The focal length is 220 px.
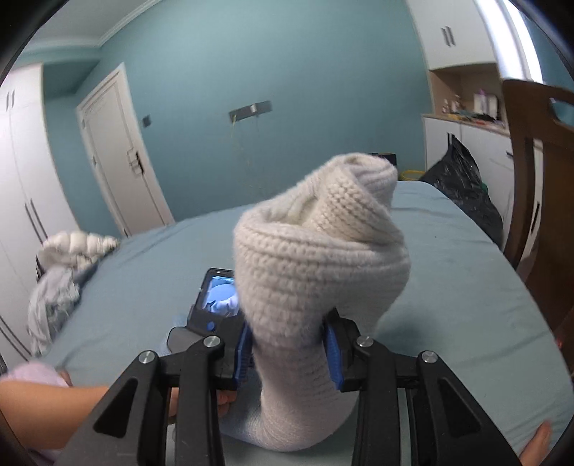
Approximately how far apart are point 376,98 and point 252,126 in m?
1.03

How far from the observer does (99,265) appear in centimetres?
87.4

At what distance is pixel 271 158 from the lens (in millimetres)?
1693

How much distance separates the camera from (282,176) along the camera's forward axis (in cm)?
176.8

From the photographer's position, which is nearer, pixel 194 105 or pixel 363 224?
pixel 363 224

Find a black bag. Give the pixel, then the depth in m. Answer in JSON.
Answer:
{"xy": [462, 189], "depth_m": 0.868}

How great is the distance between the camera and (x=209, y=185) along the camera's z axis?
1.81 metres

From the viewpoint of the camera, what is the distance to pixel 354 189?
92 mm

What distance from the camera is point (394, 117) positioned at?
145.4cm

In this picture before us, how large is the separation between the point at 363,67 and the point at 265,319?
194.8 cm

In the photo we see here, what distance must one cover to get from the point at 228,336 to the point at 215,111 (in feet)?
6.08

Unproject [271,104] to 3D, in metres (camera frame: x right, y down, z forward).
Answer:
(-0.132, -1.090, 1.459)

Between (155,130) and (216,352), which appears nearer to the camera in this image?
(216,352)

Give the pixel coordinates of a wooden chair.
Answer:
(557, 215)

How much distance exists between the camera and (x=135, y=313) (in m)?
0.52

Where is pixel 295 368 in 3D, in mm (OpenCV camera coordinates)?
(4, 62, 100)

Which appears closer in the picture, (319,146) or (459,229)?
(459,229)

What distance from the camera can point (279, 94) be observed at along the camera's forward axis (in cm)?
141.1

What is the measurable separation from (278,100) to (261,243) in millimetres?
1754
